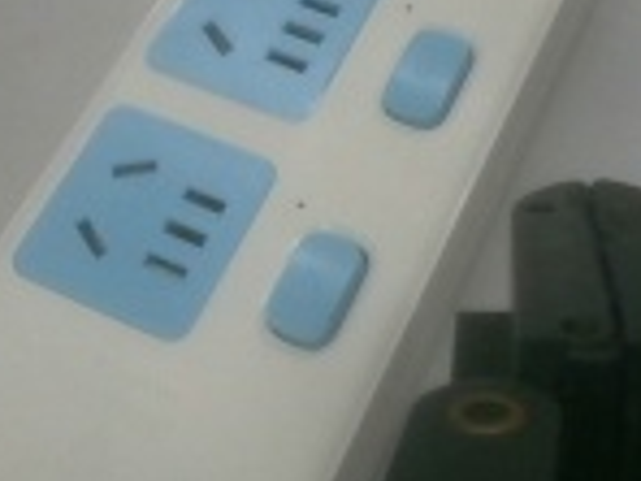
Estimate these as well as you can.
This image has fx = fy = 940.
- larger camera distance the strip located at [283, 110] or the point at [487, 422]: The strip located at [283, 110]
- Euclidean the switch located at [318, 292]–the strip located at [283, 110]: 0.035 m
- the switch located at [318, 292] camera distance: 0.153 m
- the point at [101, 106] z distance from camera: 0.177 m
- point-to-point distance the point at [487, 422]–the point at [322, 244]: 0.085 m
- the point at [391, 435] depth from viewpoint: 0.165 m
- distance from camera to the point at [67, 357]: 0.160 m
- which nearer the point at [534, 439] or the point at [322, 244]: The point at [534, 439]
